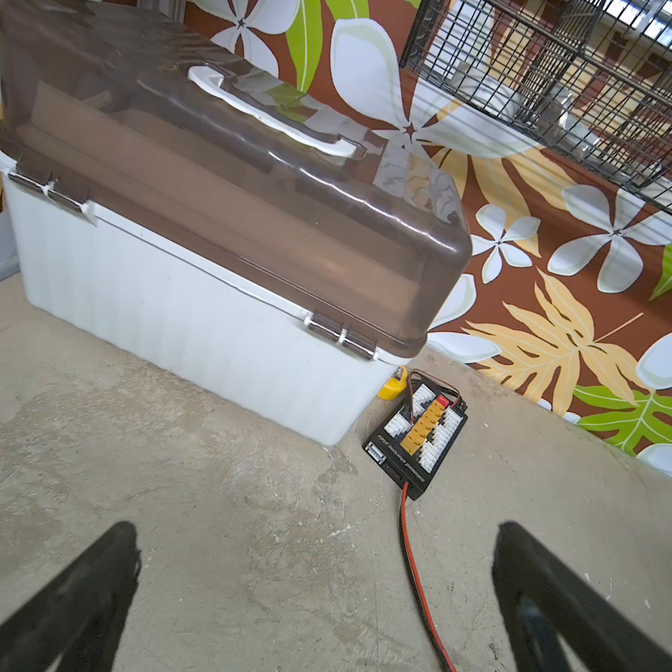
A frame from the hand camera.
How far does the camera sit from the storage box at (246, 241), in metres? 0.249 m
The storage box: left or right of the hand? Left
What horizontal-and-vertical displacement aligns the gripper with the brown lid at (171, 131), in metres? Left 0.084 m, up 0.087 m
What's the approach-axis offset to the brown lid from the fingertips, in metres? 0.192 m
